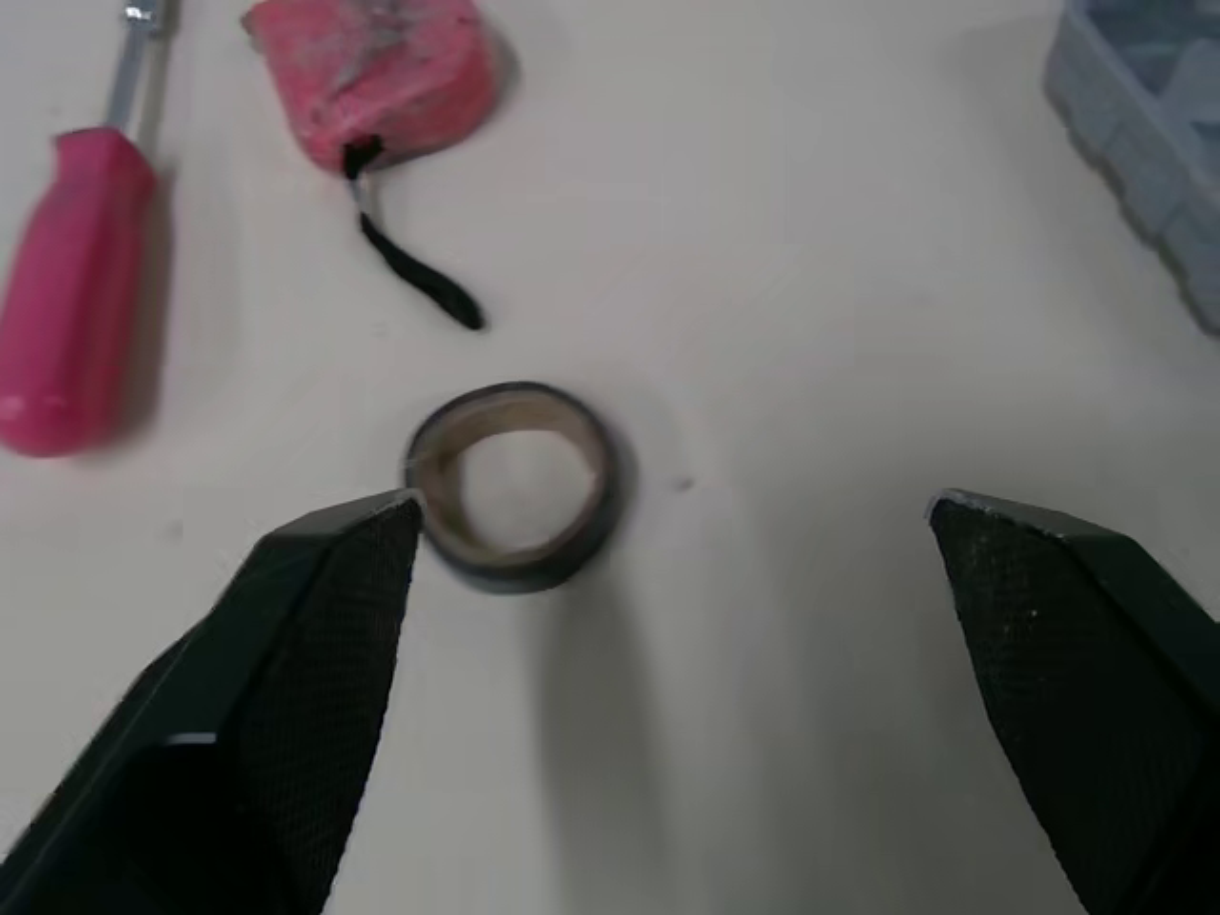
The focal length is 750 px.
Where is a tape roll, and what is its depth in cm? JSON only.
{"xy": [511, 488], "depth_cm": 15.3}
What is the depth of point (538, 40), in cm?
21.5
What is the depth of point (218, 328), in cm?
17.6
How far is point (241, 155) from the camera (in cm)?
20.1
